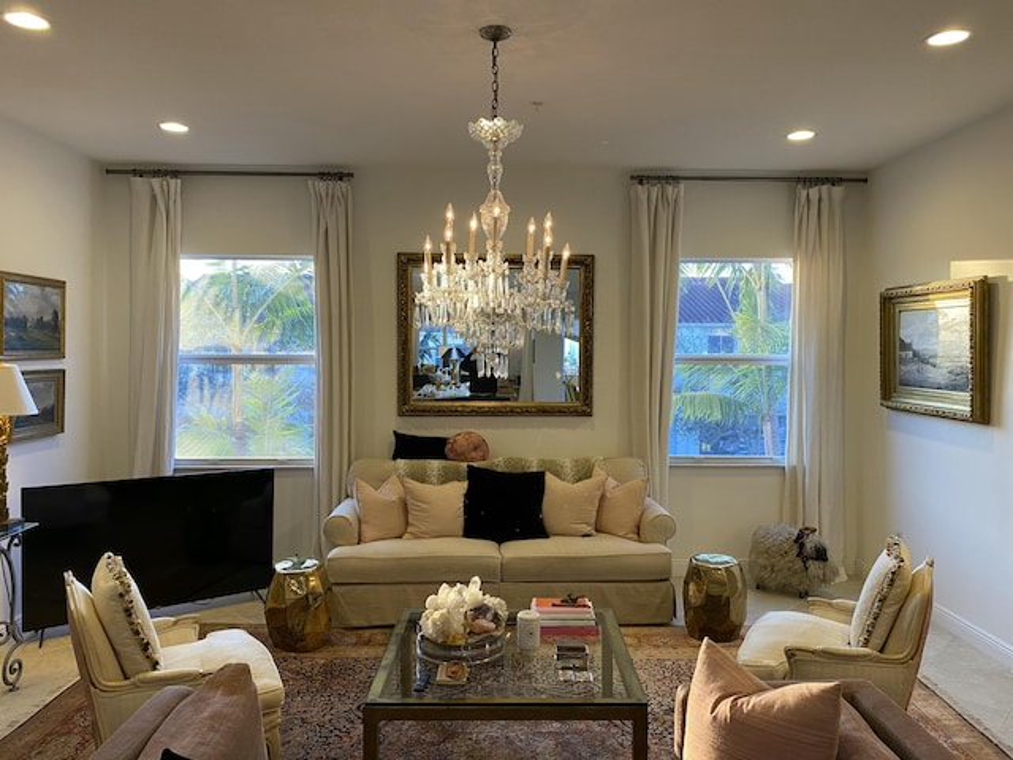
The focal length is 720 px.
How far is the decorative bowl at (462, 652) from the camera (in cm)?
286.1
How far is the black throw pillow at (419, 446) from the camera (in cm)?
497.3
